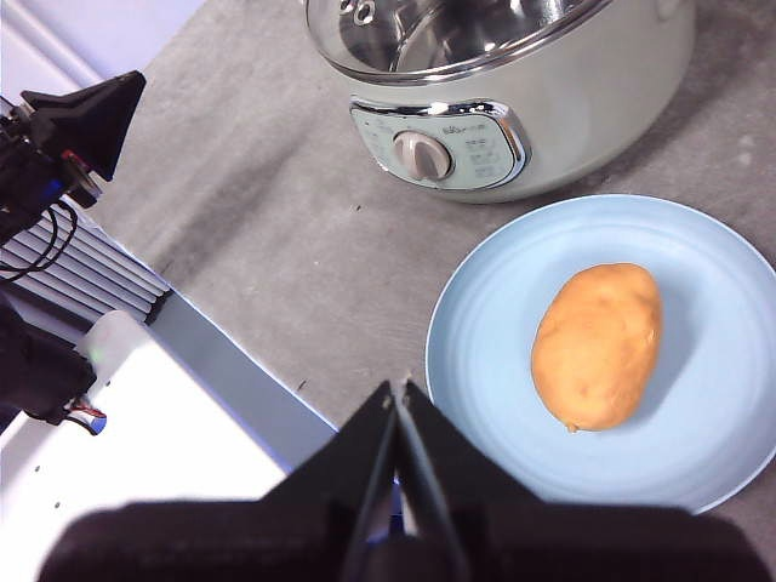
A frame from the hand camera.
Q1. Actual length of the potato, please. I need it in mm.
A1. About 88 mm.

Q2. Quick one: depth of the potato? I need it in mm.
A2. Looks like 274 mm.

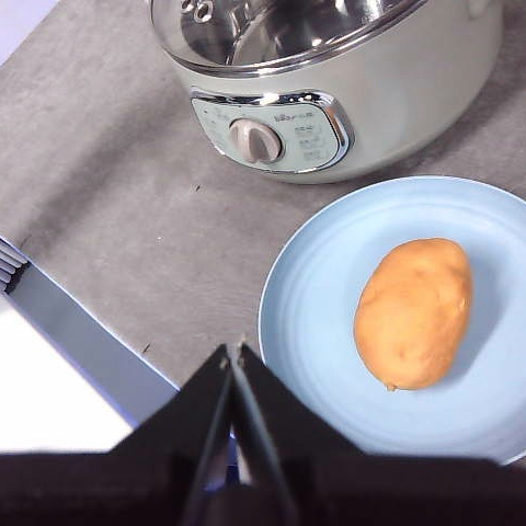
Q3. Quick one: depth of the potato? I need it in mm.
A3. Looks like 274 mm.

